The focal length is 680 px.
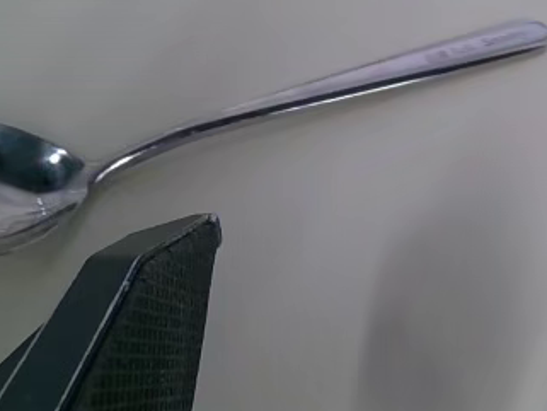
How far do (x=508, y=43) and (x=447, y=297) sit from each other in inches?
3.10

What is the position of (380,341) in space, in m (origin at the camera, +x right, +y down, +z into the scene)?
(0.022, 0.028, 0.139)

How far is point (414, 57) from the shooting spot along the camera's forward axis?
0.18 metres

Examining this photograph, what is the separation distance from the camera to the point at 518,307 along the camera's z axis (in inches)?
5.46

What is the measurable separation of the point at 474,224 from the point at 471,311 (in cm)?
2.2

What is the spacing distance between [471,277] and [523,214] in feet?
0.07

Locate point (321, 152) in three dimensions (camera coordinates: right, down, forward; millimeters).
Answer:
(12, -13, 167)

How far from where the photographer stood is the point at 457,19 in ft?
0.61

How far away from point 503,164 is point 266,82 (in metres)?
0.07

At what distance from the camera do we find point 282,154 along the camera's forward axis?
0.17 meters

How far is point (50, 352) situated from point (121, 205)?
0.10 meters

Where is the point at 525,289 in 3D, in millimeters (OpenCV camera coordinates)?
(55, 18, 141)

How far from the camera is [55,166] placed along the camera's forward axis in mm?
168

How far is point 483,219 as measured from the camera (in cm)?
15.1

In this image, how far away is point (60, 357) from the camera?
6.5cm

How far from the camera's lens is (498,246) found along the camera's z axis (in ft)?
0.48

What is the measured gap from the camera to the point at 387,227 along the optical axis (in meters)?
0.15
